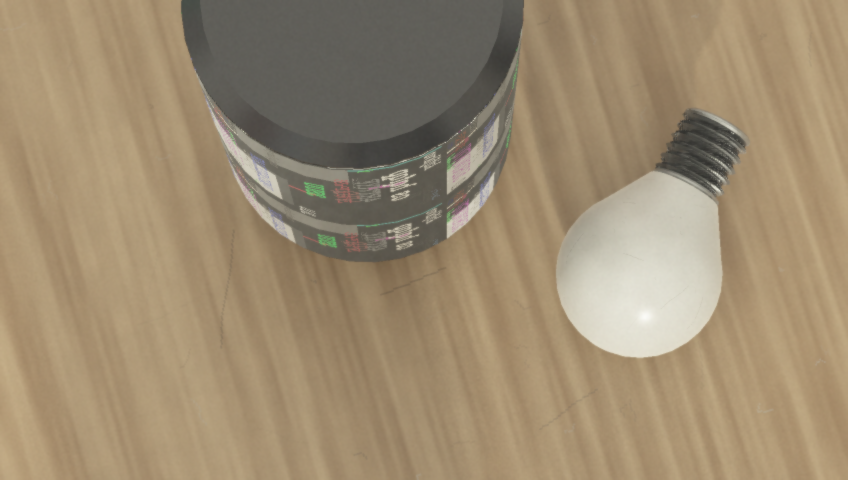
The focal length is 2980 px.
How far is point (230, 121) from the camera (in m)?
0.57
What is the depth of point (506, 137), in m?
0.65
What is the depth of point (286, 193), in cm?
61.2
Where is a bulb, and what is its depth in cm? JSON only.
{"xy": [653, 246], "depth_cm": 64.7}
